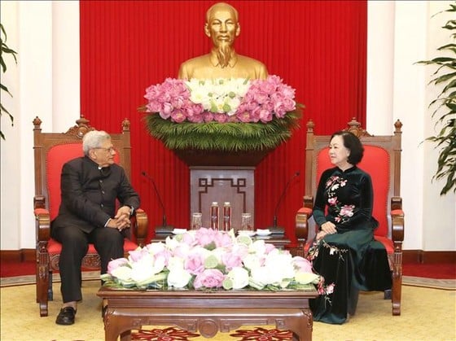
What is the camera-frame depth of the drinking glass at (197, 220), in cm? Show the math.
Edge pixels: (196, 212), (196, 229)
Physical size parallel to the image plane ≈ 11.5 cm
Apparent size = 229 − 212 = 17 px
Focal length ≈ 770 px
Distance from the camera = focal length × physical size ÷ apparent size = 770 × 11.5 ÷ 17 = 520.9 cm
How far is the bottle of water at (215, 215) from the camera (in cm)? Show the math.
Edge pixels: (215, 201), (215, 229)
Physical size parallel to the image plane ≈ 20.2 cm
Apparent size = 229 − 201 = 28 px
Distance from the camera = focal length × physical size ÷ apparent size = 770 × 20.2 ÷ 28 = 555.5 cm
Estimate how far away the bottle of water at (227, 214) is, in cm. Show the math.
Edge pixels: (227, 201), (226, 231)
Physical size parallel to the image plane ≈ 21.2 cm
Apparent size = √((227 − 226)² + (231 − 201)²) = 30 px
Distance from the camera = focal length × physical size ÷ apparent size = 770 × 21.2 ÷ 30 = 544.1 cm
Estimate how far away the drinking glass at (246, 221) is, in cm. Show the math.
Edge pixels: (247, 212), (247, 230)
Physical size parallel to the image plane ≈ 11.8 cm
Apparent size = 230 − 212 = 18 px
Distance from the camera = focal length × physical size ÷ apparent size = 770 × 11.8 ÷ 18 = 504.8 cm
